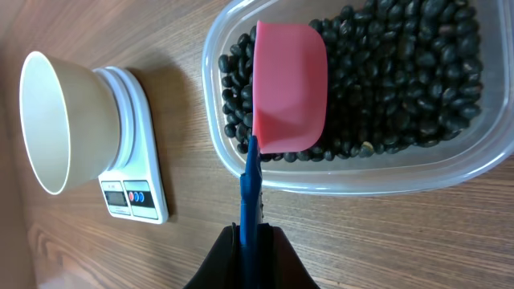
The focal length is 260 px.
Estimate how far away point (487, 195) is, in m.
0.153
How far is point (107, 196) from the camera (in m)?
0.413
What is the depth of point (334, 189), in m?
0.136
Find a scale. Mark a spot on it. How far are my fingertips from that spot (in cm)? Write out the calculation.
Where the fingertips would meet: pixel (253, 239), depth ≈ 9.5 cm
Scale: pixel (131, 184), depth ≈ 35.8 cm
Forward = object depth − fingertip depth = 35.8 − 9.5 = 26.3 cm
Right of the fingertips ≈ -17.0 cm
Down from the fingertips ≈ 2.1 cm
Distance = √(forward² + right² + down²) = √(26.3² + (-17.0)² + 2.1²) = 31.4 cm
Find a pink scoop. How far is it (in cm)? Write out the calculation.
Location: (290, 54)
Edges: (290, 25), (290, 151)
Span in the image = 151 − 25 = 126 px
Physical span ≈ 6.4 cm
Depth = focal length × physical span / span in the image = 260 × 6.4 / 126 = 13.2 cm
